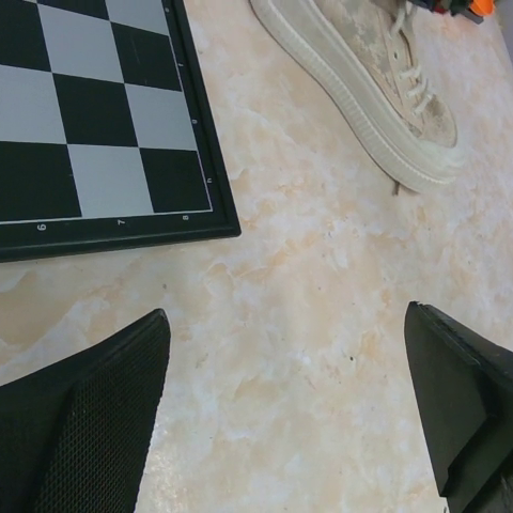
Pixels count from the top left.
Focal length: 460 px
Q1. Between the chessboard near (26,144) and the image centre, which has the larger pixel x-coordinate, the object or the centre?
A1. the centre

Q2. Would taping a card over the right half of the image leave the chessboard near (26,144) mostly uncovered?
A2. yes

